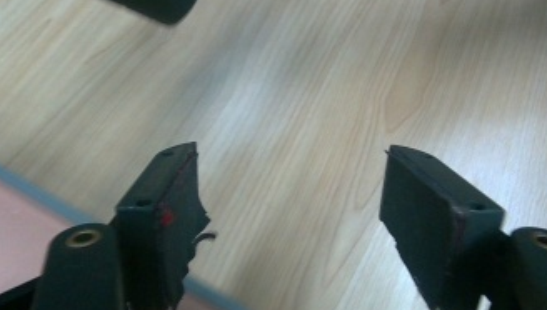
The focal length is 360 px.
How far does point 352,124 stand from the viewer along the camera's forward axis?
9.66 inches

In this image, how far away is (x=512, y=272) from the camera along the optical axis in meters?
0.068

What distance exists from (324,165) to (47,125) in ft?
0.640

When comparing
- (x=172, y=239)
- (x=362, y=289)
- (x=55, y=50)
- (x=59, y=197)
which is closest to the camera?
(x=172, y=239)

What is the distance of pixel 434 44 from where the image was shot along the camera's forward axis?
0.896 ft

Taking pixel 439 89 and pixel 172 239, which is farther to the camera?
pixel 439 89

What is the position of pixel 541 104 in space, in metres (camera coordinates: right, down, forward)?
(0.180, -0.034, 0.250)

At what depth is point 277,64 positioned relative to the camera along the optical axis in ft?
0.878

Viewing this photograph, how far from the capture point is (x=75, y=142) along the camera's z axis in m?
0.243

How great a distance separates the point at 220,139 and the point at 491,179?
17.2cm

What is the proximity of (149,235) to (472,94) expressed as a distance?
0.820 ft

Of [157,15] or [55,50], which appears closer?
[157,15]

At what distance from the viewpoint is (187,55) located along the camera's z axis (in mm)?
273

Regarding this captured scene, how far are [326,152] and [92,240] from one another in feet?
0.600

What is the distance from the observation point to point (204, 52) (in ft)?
0.899

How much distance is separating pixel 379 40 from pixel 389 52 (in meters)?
0.013

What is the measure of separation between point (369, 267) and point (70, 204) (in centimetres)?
18.7

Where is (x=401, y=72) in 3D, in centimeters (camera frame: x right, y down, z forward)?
(9.1, -5.9, 26.3)

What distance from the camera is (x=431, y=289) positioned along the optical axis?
81mm

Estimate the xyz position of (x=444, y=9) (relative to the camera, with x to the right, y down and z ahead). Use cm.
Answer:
(13.3, -11.4, 28.8)

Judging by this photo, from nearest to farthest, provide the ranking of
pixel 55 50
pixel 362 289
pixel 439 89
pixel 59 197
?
pixel 362 289 < pixel 59 197 < pixel 439 89 < pixel 55 50

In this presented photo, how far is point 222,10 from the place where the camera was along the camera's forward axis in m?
0.292
